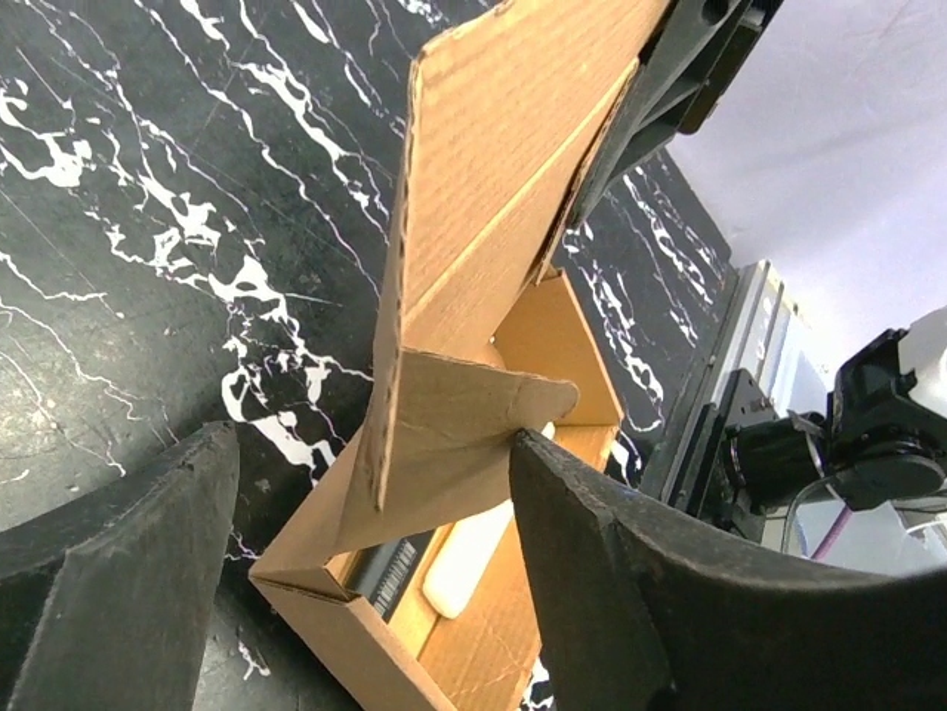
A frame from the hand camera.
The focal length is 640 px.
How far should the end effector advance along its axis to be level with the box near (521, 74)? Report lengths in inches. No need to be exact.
around 1 inch
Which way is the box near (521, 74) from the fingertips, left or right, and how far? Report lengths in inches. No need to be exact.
right 1 inch
